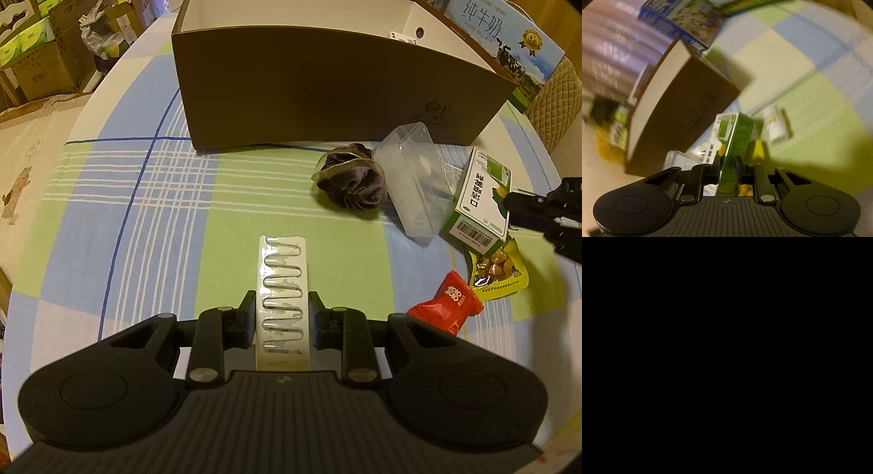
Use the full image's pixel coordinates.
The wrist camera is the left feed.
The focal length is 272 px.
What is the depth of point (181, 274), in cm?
18.4
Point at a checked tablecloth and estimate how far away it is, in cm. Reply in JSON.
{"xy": [145, 204], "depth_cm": 20.6}
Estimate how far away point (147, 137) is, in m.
0.237
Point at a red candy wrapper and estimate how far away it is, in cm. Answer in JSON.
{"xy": [447, 302], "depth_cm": 17.1}
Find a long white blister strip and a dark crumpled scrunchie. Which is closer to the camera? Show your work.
Long white blister strip: at (283, 291), depth ≈ 13.2 cm
Dark crumpled scrunchie: at (349, 179), depth ≈ 18.6 cm
Compare the depths: 13.2 < 18.6
Closer to the camera: long white blister strip
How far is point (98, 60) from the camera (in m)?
0.673
